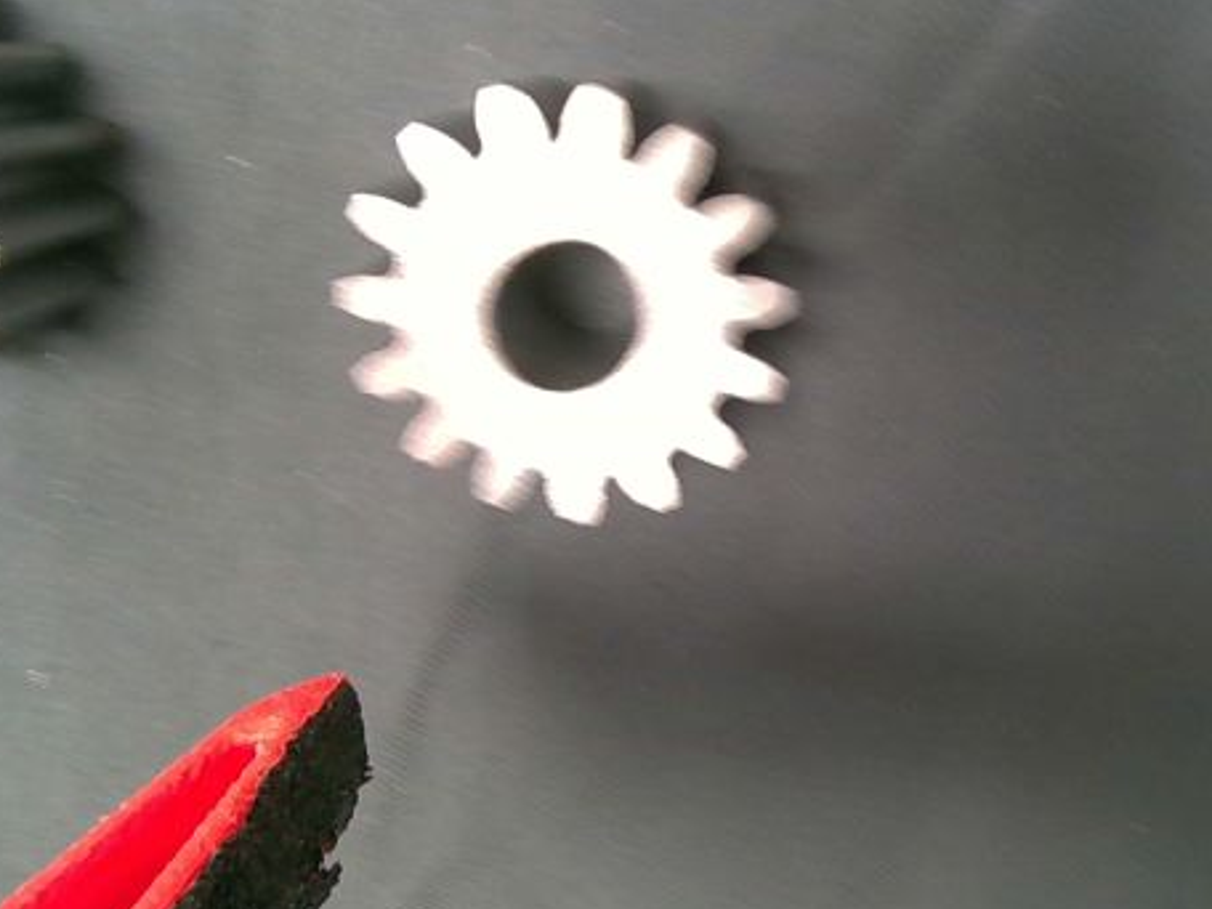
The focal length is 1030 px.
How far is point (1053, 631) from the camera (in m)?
0.135
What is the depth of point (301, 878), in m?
0.084
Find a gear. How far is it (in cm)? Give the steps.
Location: (543, 190)
Endpoints: (473, 450), (672, 126)
Span in pixels = √((672 - 473)² + (450 - 126)²) = 380 px
Real span ≈ 3.6 cm
Depth = focal length × real span / span in pixels = 1030 × 3.6 / 380 = 9.8 cm
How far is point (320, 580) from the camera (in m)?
0.130
